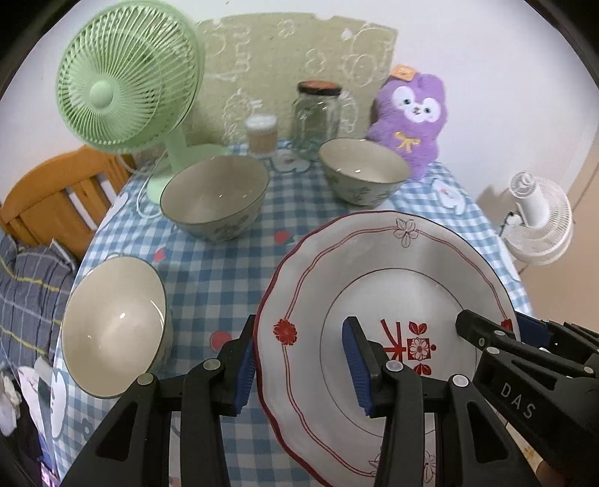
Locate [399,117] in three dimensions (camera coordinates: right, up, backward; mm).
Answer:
(167, 248, -312)

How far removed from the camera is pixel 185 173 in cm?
24.8

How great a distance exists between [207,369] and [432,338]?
0.127 metres

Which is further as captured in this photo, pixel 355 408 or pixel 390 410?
pixel 355 408

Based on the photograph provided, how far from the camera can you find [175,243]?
0.876ft

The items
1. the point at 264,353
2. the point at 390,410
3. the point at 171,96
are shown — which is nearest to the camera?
the point at 390,410

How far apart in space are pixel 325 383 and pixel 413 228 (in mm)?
106

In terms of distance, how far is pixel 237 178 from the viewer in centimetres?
26.9

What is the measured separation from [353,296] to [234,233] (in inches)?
6.09

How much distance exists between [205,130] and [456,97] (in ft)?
1.822

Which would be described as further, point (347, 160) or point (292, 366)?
point (347, 160)

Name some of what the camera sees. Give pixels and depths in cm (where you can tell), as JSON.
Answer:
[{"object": "cotton-swab cup", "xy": [262, 133], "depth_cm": 34.1}, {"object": "white fan", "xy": [539, 221]}, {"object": "purple plush", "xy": [411, 120], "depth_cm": 30.5}, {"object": "wooden chair", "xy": [48, 194]}, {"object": "green fan", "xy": [123, 78]}, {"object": "glass jar", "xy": [318, 112]}]

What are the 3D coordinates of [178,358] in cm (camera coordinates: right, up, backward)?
(-12.0, -9.4, -18.6)

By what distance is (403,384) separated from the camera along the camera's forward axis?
66 mm

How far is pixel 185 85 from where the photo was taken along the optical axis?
166 millimetres

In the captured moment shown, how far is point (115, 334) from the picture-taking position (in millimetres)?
164

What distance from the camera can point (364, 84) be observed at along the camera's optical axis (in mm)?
335

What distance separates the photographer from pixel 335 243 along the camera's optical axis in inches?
4.97
